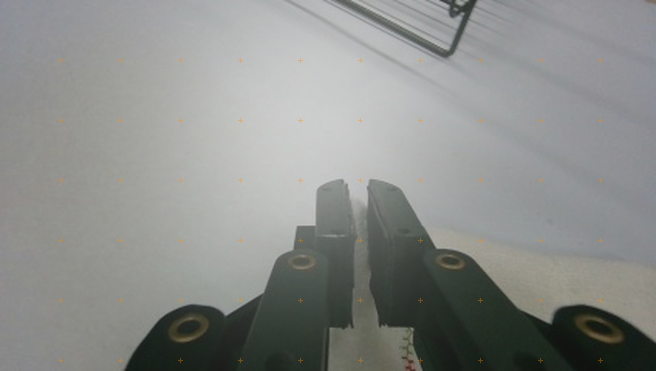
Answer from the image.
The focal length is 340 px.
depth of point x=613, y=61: 9 in.
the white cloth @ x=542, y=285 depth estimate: 4 in.
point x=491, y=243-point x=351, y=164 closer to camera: Point x=491, y=243.
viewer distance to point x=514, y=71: 8 in.
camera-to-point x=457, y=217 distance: 6 in.
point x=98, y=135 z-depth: 7 in.
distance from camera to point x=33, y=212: 6 in.
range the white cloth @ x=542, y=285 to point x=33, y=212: 8 in.
